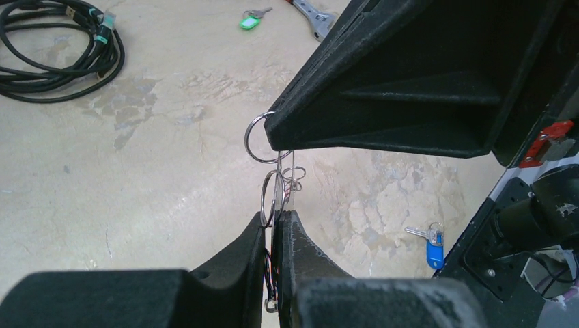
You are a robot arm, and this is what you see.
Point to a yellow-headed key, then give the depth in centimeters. No yellow-headed key in view
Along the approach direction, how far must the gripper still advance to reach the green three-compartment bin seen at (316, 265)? Not in this picture
Is a green-tagged key in the frame? Answer yes or no. Yes
Point to a blue-tagged key, then give the depth in centimeters. (431, 244), 37.8 centimeters
